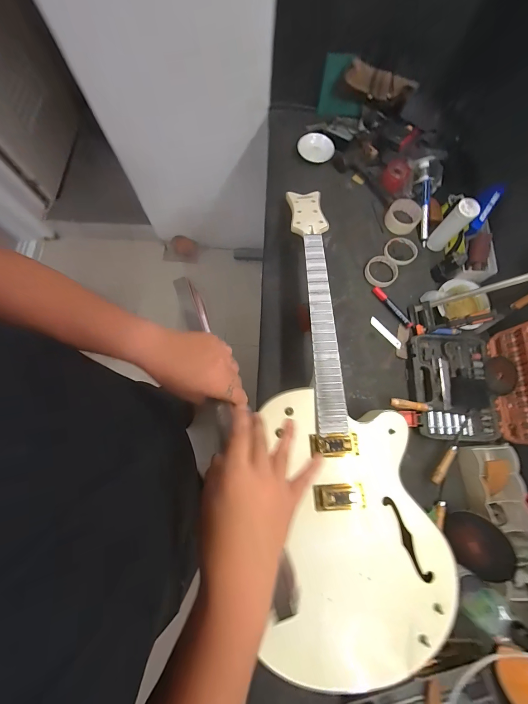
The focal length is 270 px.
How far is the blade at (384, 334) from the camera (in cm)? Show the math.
Edges: (370, 319), (400, 348)
True span ≈ 10.9 cm
Span in pixels = √((400 - 370)² + (348 - 319)²) = 42 px
Distance = focal length · true span / span in pixels = 270 · 10.9 / 42 = 70.1 cm
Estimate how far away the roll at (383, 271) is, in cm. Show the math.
Edges: (363, 271), (398, 271)
True span ≈ 9.5 cm
Span in pixels = 398 - 363 = 35 px
Distance = focal length · true span / span in pixels = 270 · 9.5 / 35 = 73.3 cm
